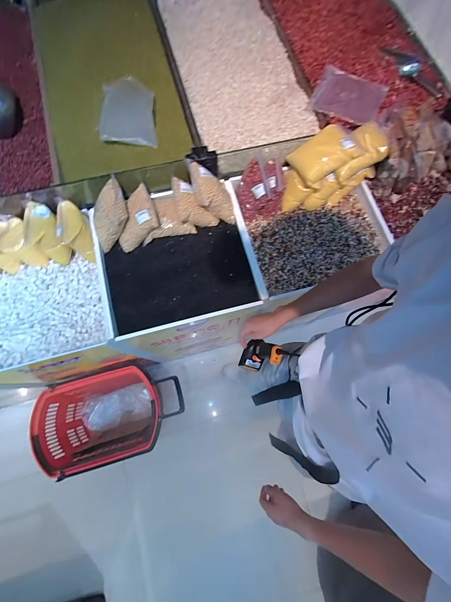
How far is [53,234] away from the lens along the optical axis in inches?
28.50

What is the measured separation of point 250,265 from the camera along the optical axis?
785 millimetres

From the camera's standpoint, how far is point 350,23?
87.5 cm

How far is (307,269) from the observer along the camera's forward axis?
797mm

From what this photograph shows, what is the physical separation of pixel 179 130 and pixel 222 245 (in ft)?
1.10

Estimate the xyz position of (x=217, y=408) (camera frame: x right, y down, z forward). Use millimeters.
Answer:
(-42, 574, 1426)

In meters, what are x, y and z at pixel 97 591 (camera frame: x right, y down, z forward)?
(-0.539, 1.229, 1.132)

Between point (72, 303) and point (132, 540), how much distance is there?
1.22 m

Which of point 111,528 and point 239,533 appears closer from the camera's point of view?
point 111,528

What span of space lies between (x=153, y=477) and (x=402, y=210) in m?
1.58

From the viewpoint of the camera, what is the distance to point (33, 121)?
75.9cm

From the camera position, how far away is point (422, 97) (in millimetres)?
782

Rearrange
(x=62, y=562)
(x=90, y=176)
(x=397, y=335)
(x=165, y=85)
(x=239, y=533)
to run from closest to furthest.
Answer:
(x=397, y=335) < (x=90, y=176) < (x=165, y=85) < (x=62, y=562) < (x=239, y=533)

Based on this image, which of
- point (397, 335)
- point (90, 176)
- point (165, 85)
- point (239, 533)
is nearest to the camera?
point (397, 335)

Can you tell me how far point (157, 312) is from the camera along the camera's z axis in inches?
28.78

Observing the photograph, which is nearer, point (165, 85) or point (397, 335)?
point (397, 335)

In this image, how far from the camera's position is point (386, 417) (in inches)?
11.63

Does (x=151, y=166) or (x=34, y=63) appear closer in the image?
(x=151, y=166)

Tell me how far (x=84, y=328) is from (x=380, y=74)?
1116 mm

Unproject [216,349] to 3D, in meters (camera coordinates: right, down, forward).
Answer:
(-0.049, 0.255, 1.416)

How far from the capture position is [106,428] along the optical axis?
1.32m

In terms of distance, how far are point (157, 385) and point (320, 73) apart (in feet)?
3.88

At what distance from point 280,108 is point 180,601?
6.953ft
